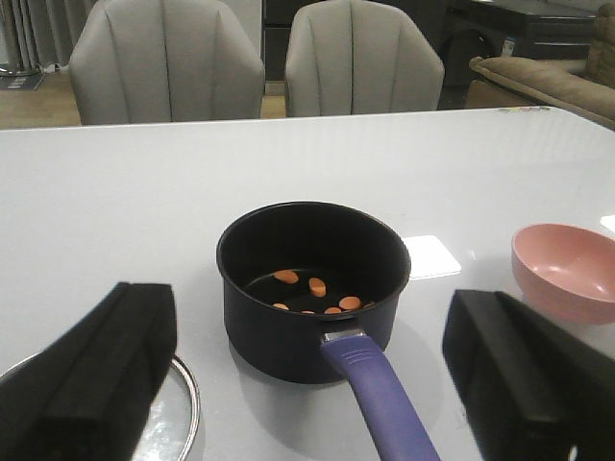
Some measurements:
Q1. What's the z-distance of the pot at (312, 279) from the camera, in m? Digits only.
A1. 0.503

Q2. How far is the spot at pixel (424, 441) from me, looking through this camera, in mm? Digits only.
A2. 255

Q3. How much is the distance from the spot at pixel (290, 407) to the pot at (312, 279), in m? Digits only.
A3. 0.151

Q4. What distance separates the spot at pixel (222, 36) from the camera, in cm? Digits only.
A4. 125.7

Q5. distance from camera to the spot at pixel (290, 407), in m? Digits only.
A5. 0.378

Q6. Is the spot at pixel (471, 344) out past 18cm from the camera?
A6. no

